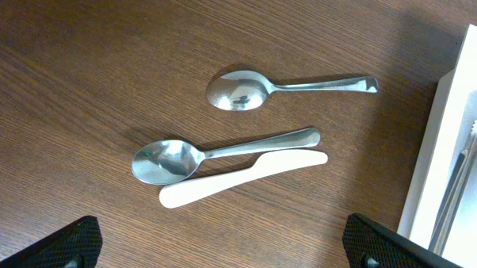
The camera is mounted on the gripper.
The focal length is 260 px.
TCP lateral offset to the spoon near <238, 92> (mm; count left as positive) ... -14
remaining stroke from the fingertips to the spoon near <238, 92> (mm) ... 188
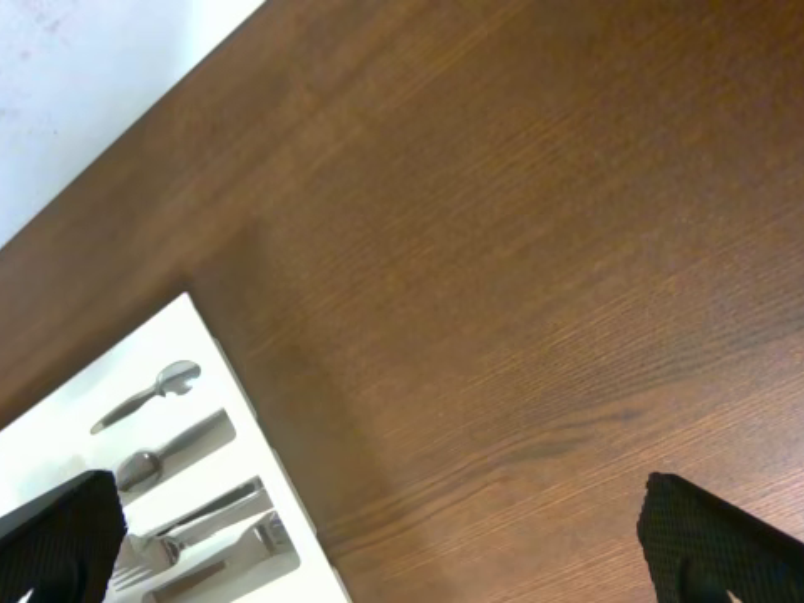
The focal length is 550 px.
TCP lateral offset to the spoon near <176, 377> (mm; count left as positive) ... 172
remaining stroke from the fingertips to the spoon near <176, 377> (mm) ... 322
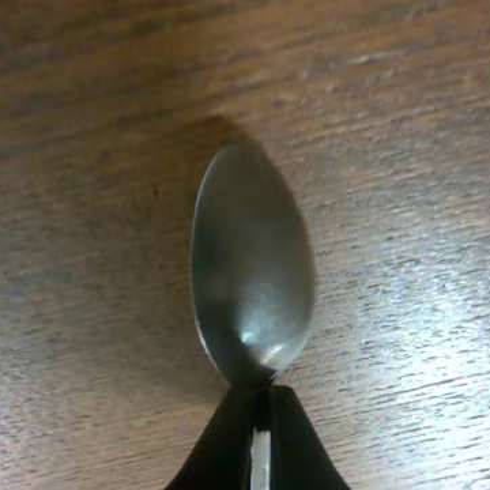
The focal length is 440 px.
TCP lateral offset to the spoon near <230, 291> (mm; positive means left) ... 5
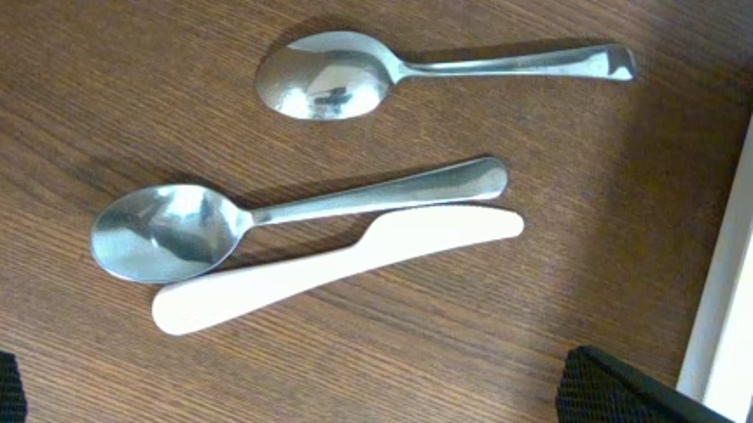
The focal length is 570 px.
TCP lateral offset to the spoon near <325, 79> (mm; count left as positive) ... -14
